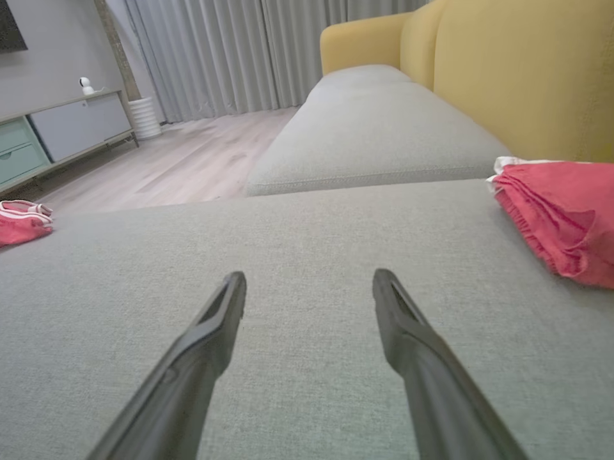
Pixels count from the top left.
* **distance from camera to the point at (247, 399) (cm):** 18.5
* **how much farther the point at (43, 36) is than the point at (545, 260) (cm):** 223.7
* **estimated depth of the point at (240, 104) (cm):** 384.7
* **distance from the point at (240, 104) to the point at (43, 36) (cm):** 188.2
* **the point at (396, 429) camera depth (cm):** 16.1
